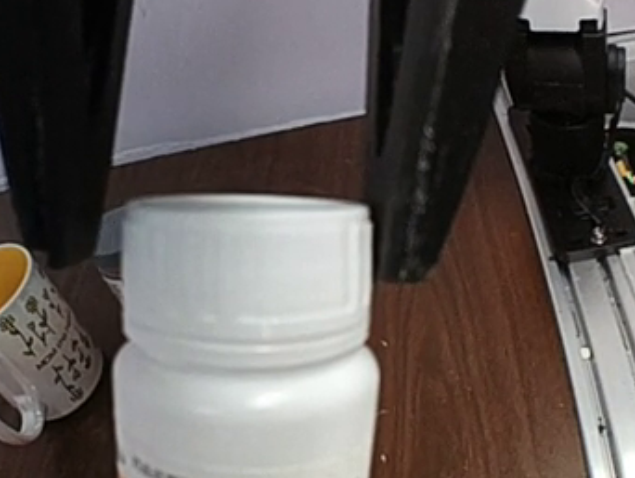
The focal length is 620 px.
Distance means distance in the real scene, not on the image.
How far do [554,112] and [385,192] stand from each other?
414mm

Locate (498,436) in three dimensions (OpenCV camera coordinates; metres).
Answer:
(0.112, 0.119, 0.358)

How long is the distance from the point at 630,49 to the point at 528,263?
0.321 meters

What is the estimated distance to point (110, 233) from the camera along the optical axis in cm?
41.7

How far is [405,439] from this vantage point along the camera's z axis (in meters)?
0.374

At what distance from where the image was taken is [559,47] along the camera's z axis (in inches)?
15.08

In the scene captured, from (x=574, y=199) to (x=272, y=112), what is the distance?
38.1cm

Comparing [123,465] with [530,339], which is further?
[530,339]

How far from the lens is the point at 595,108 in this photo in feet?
1.326

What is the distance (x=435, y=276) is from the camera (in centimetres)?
46.4

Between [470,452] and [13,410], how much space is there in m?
0.359

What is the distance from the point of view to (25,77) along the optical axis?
2.23 inches

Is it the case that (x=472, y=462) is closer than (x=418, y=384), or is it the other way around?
(x=472, y=462)

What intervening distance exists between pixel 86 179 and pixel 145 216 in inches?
0.68

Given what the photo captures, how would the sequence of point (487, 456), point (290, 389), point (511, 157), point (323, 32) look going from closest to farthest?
point (290, 389) < point (487, 456) < point (511, 157) < point (323, 32)

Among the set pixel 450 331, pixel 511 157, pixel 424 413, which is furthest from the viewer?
pixel 511 157

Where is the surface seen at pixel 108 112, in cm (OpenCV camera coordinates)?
(-2.9, -1.8, 8.3)

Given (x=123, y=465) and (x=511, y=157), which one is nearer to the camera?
(x=123, y=465)

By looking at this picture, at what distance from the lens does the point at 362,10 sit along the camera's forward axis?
0.632 meters

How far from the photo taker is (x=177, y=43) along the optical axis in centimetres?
66.3

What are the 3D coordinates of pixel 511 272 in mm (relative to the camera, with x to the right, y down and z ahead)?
(143, 25, 447)

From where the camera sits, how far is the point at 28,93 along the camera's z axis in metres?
0.057

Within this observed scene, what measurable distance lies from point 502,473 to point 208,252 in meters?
0.334
